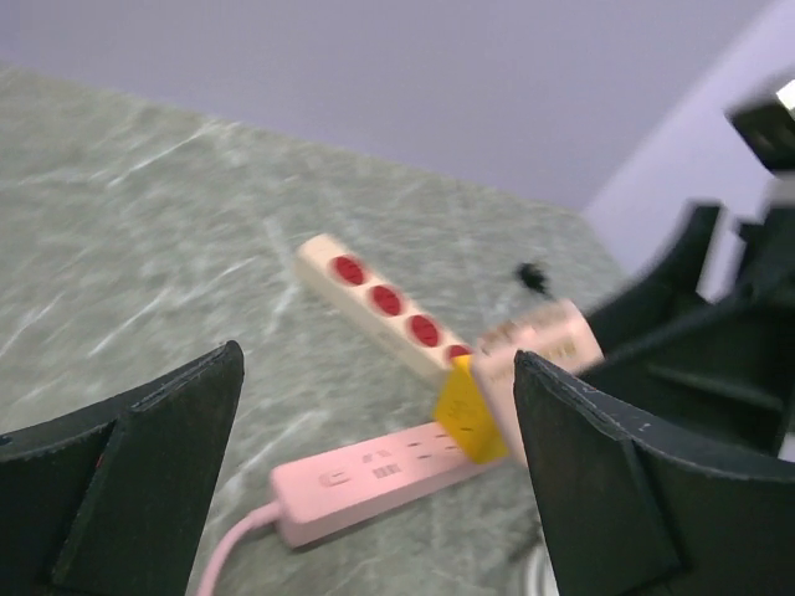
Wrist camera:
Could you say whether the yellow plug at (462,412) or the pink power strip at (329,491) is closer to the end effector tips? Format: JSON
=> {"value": "pink power strip"}
